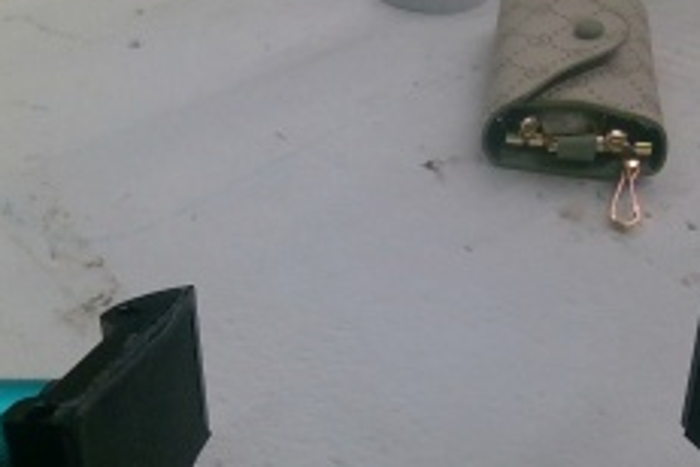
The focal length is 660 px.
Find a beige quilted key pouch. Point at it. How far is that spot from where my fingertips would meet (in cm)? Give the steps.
Where the fingertips would meet: pixel (444, 362), depth ≈ 11.4 cm
Beige quilted key pouch: pixel (574, 98), depth ≈ 21.6 cm
Ahead = object depth - fingertip depth = 21.6 - 11.4 = 10.2 cm
Right of the fingertips ≈ 5.2 cm
Down from the fingertips ≈ -8.0 cm
Distance = sqrt(ahead^2 + right^2 + down^2) = sqrt(10.2^2 + 5.2^2 + (-8.0)^2) = 14.0 cm
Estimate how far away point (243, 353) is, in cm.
17.5
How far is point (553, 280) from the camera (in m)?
0.195
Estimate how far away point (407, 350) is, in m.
0.177
